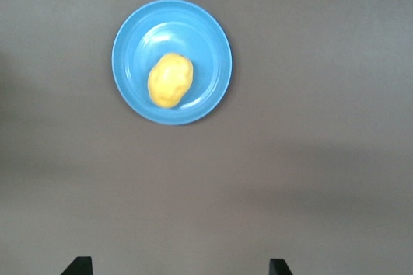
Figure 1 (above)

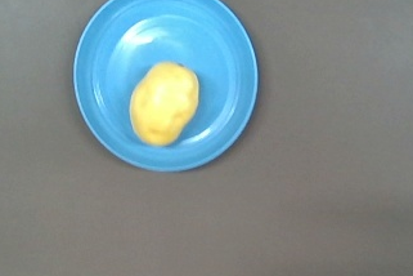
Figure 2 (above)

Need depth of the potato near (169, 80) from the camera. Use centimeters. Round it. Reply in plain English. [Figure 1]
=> The depth is 48cm.
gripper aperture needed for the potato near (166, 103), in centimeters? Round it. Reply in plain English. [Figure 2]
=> Around 7cm, I'd say.
